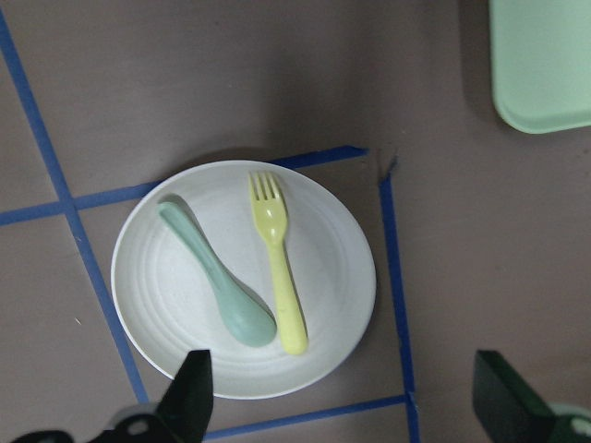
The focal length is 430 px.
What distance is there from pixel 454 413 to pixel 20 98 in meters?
0.459

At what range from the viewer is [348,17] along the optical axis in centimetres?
29.9

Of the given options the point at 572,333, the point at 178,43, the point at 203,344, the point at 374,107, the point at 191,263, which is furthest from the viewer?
the point at 572,333

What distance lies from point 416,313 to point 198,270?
0.194m

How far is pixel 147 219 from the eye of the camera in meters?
0.317

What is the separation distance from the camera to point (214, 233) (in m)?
0.340

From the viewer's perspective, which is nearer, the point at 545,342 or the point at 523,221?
the point at 523,221

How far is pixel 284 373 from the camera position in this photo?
37.6cm

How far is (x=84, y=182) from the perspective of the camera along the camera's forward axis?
323mm

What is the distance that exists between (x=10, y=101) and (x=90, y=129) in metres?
0.056

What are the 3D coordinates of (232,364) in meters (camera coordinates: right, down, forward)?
(-0.059, 0.126, 0.376)

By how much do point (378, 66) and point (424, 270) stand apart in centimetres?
17.2

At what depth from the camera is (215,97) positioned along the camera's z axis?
1.017 feet

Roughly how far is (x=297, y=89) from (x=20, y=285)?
270 mm

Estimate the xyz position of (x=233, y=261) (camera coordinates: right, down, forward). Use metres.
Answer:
(-0.054, 0.034, 0.350)

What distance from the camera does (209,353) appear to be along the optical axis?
146 mm

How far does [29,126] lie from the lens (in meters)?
0.306

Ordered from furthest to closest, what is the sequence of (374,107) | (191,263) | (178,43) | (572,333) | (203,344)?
(572,333) > (203,344) > (191,263) > (374,107) > (178,43)

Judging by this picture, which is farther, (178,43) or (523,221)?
(523,221)

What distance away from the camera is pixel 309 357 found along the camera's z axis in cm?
37.5

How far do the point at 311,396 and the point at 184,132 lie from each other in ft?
0.868

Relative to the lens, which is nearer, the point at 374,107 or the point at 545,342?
the point at 374,107

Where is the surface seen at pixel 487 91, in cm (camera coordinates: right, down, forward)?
(14.1, -9.7, 32.2)
